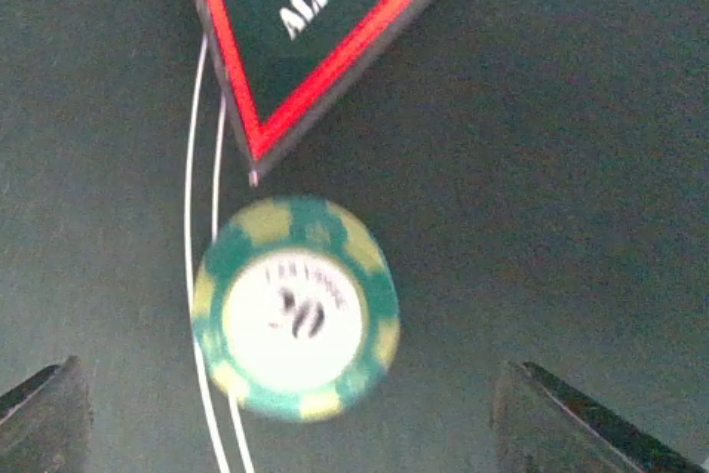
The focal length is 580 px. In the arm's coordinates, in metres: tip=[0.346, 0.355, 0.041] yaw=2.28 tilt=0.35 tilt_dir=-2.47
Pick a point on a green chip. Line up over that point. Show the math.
Green chip: pixel (297, 323)
Spot straight below the gripper: (291, 357)
Gap right in the image ≈ 0.002 m
Gap up in the image ≈ 0.007 m
Image right, in the arm's axes = (cos(yaw), sin(yaw)) = (cos(2.28), sin(2.28)) = (-0.651, 0.759)
Image up, in the arm's axes = (-sin(yaw), cos(yaw)) = (-0.759, -0.651)
Move = gap right × image right + gap up × image up = 0.002 × (-0.651, 0.759) + 0.007 × (-0.759, -0.651) = (-0.007, -0.003) m
Goal = tip + move = (0.346, 0.355) + (-0.007, -0.003) = (0.339, 0.352) m
Length of the move = √((-0.007)² + (-0.003)²) = 0.008 m
Lined up to begin with (within 0.02 m)? 0.008 < 0.02, so yes
